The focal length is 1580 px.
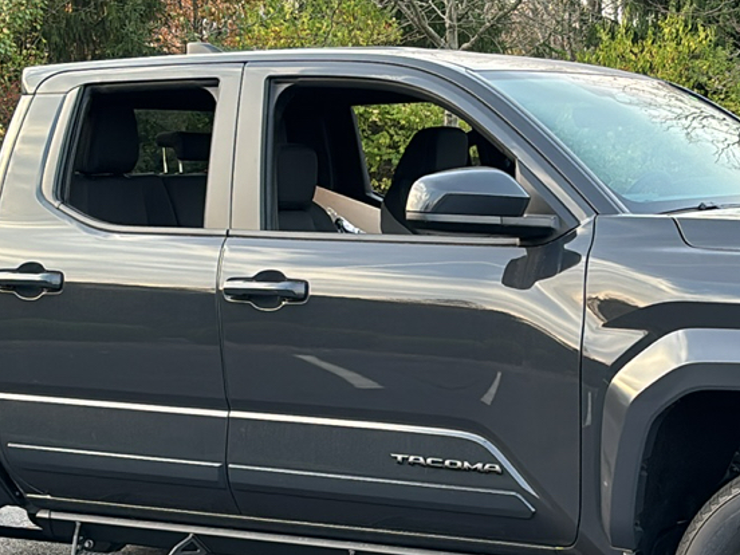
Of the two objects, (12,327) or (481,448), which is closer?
(481,448)

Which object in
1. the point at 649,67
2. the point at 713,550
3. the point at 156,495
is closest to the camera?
the point at 713,550

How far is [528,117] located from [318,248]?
72 cm

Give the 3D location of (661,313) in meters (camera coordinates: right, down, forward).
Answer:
(0.75, 0.09, 4.05)

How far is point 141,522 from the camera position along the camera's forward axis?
5.14 m

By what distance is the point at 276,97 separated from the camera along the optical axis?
4.98 metres

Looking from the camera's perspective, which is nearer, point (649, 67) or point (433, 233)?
point (433, 233)

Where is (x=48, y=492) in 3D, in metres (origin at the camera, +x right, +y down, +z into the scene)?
(-1.05, 0.71, 5.26)

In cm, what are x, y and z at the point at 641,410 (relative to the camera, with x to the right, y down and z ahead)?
(70, 34, 404)

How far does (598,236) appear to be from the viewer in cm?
423

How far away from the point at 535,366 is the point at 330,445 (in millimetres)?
714

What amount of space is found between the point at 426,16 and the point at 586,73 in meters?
19.3

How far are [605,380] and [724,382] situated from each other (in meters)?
0.34

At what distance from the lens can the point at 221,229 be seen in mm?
4885

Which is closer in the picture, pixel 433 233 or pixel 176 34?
pixel 433 233

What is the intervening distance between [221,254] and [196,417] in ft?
1.65

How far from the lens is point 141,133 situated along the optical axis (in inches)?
222

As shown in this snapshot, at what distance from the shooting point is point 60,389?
5.10m

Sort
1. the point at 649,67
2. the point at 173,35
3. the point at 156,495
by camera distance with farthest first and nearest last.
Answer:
1. the point at 173,35
2. the point at 649,67
3. the point at 156,495

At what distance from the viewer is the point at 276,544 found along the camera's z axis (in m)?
4.83

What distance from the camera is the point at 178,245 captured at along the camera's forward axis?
4926 millimetres

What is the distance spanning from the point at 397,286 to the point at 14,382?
57.1 inches

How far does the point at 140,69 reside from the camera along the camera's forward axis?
208 inches
